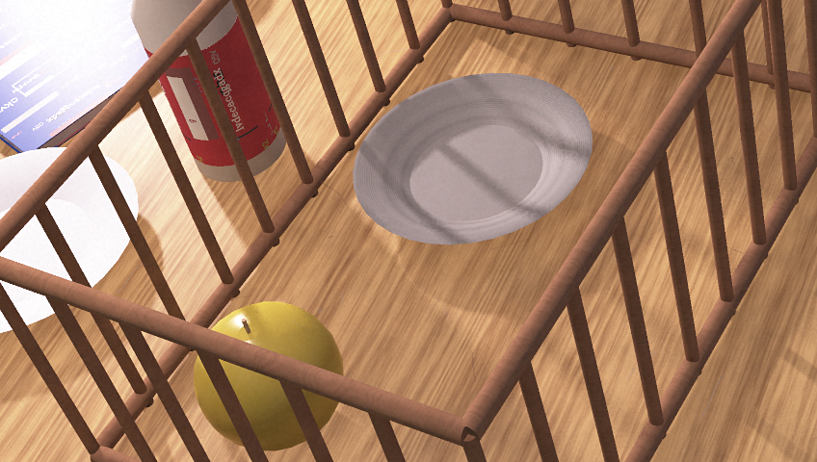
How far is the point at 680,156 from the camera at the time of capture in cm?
101.9

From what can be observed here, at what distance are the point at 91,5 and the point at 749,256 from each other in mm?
582

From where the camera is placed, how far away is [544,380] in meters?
0.921

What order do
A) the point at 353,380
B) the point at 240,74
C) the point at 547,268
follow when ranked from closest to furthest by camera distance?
the point at 353,380 < the point at 547,268 < the point at 240,74

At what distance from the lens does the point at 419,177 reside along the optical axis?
1054mm

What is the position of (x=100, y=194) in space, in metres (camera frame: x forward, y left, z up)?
(1.105, 0.208, 0.024)

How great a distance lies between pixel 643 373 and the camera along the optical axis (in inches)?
32.92

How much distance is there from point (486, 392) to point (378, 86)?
17.66 inches

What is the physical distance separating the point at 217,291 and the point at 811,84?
14.93 inches

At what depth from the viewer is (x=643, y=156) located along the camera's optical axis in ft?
2.515

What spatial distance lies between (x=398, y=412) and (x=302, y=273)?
338mm

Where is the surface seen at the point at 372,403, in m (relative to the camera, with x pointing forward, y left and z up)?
(0.703, 0.016, -0.074)

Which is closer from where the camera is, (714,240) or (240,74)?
(714,240)

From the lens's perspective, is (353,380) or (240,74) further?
(240,74)

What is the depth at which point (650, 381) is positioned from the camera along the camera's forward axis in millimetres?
840

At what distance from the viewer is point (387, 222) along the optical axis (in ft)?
3.318

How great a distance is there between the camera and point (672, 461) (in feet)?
2.836

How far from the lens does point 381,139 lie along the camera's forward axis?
1070 mm

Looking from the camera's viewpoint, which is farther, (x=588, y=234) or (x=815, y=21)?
(x=815, y=21)

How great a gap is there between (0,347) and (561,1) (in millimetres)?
430

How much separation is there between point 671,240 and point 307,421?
0.208 meters

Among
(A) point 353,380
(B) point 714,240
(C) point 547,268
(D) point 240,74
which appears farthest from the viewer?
(D) point 240,74

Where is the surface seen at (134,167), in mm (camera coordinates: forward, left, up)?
(1133, 190, 44)
